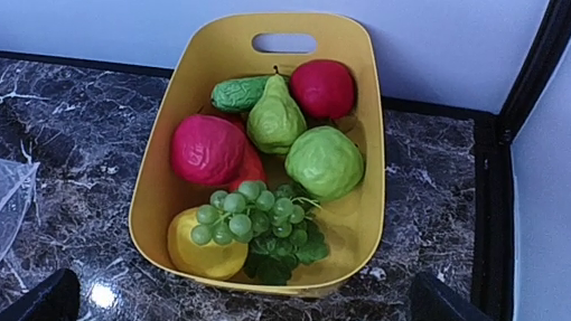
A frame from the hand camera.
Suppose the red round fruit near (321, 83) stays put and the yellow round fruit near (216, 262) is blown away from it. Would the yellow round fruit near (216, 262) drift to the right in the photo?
no
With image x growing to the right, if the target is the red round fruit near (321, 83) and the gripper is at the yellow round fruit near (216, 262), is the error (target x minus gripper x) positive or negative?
positive
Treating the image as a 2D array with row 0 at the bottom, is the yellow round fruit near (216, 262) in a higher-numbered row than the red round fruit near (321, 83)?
no
